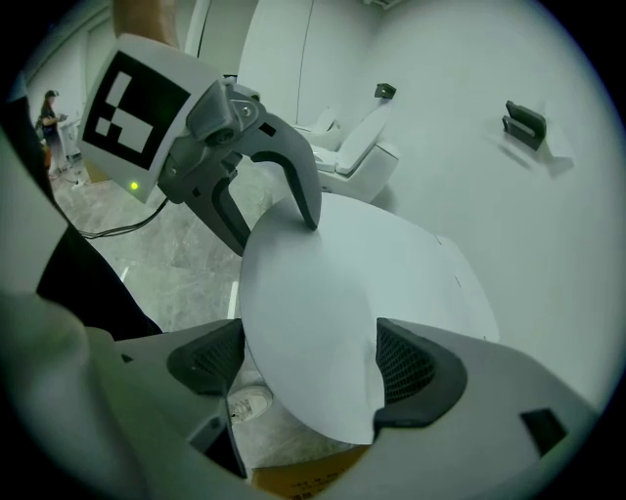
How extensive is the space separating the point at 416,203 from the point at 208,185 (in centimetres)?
93.2

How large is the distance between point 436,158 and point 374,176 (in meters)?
0.366

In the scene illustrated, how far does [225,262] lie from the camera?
2.107 feet

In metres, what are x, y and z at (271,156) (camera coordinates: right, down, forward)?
(-0.032, -0.077, 0.111)

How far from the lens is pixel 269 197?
3.401 feet

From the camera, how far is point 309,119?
1.676m

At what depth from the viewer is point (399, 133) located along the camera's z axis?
791mm

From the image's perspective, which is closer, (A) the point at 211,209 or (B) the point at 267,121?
(B) the point at 267,121

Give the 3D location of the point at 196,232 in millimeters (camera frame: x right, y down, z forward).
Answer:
(-603, -81, 678)

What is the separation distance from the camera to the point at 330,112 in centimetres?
129.0

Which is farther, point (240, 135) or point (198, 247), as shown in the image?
point (198, 247)

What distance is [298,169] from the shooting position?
0.400 feet

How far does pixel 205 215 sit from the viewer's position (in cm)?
11.0

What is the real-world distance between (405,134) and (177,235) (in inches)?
59.57

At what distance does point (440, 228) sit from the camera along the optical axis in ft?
1.864

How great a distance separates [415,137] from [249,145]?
1096 mm

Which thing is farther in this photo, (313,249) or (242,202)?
(242,202)
